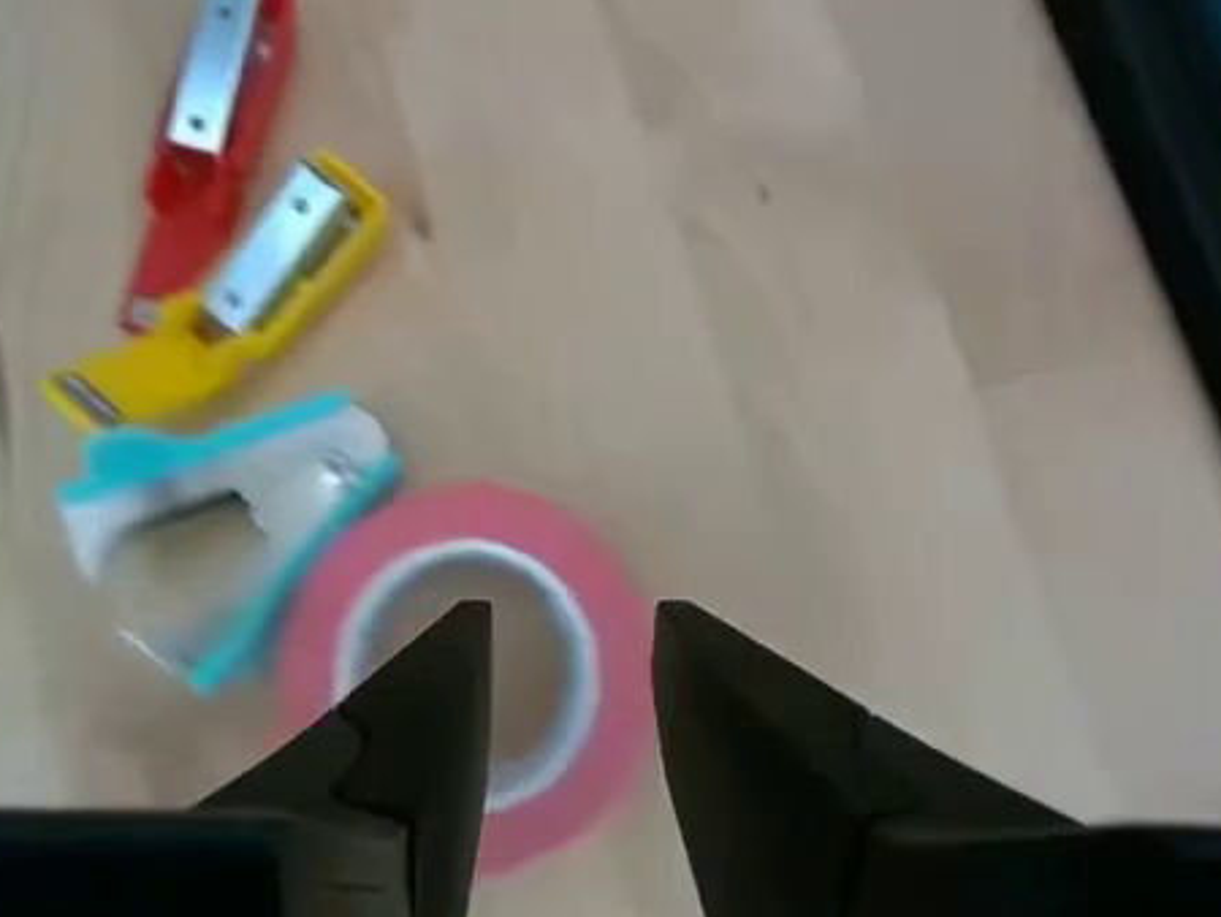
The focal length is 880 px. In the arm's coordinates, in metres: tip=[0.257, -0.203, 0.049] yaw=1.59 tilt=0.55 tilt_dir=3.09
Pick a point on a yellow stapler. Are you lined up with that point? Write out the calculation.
Yellow stapler: pixel (223, 294)
Spot straight below the gripper: (530, 649)
Gap right in the picture ≈ -0.059 m
Gap up in the picture ≈ 0.067 m
Picture right, in the arm's axes = (cos(yaw), sin(yaw)) = (cos(1.59), sin(1.59)) = (-0.019, 1.000)
Picture up, in the arm's axes = (-sin(yaw), cos(yaw)) = (-1.000, -0.019)
Move = gap right × picture right + gap up × picture up = -0.059 × (-0.019, 1.000) + 0.067 × (-1.000, -0.019) = (-0.066, -0.060) m
New position = tip + move = (0.257, -0.203) + (-0.066, -0.060) = (0.191, -0.263) m
Distance to move = √((-0.066)² + (-0.060)²) = 0.089 m
Lined up (within 0.02 m)? 0.089 ≥ 0.02, so no
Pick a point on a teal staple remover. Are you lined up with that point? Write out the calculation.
Teal staple remover: pixel (215, 522)
Spot straight below the gripper: (530, 649)
Gap right in the picture ≈ -0.062 m
Gap up in the picture ≈ 0.025 m
Picture right, in the arm's axes = (cos(yaw), sin(yaw)) = (cos(1.59), sin(1.59)) = (-0.019, 1.000)
Picture up, in the arm's axes = (-sin(yaw), cos(yaw)) = (-1.000, -0.019)
Move = gap right × picture right + gap up × picture up = -0.062 × (-0.019, 1.000) + 0.025 × (-1.000, -0.019) = (-0.024, -0.062) m
New position = tip + move = (0.257, -0.203) + (-0.024, -0.062) = (0.233, -0.265) m
Distance to move = √((-0.024)² + (-0.062)²) = 0.066 m
Lined up (within 0.02 m)? 0.066 ≥ 0.02, so no
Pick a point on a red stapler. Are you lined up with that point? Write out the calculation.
Red stapler: pixel (212, 131)
Spot straight below the gripper: (530, 649)
Gap right in the picture ≈ -0.062 m
Gap up in the picture ≈ 0.100 m
Picture right, in the arm's axes = (cos(yaw), sin(yaw)) = (cos(1.59), sin(1.59)) = (-0.019, 1.000)
Picture up, in the arm's axes = (-sin(yaw), cos(yaw)) = (-1.000, -0.019)
Move = gap right × picture right + gap up × picture up = -0.062 × (-0.019, 1.000) + 0.100 × (-1.000, -0.019) = (-0.099, -0.064) m
New position = tip + move = (0.257, -0.203) + (-0.099, -0.064) = (0.158, -0.267) m
Distance to move = √((-0.099)² + (-0.064)²) = 0.118 m
Lined up (within 0.02 m)? 0.118 ≥ 0.02, so no
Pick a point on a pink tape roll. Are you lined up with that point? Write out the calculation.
Pink tape roll: pixel (476, 514)
Spot straight below the gripper: (530, 649)
Gap right in the picture ≈ -0.011 m
Gap up in the picture ≈ 0.025 m
Picture right, in the arm's axes = (cos(yaw), sin(yaw)) = (cos(1.59), sin(1.59)) = (-0.019, 1.000)
Picture up, in the arm's axes = (-sin(yaw), cos(yaw)) = (-1.000, -0.019)
Move = gap right × picture right + gap up × picture up = -0.011 × (-0.019, 1.000) + 0.025 × (-1.000, -0.019) = (-0.025, -0.011) m
New position = tip + move = (0.257, -0.203) + (-0.025, -0.011) = (0.232, -0.214) m
Distance to move = √((-0.025)² + (-0.011)²) = 0.027 m
Lined up (within 0.02 m)? 0.027 ≥ 0.02, so no
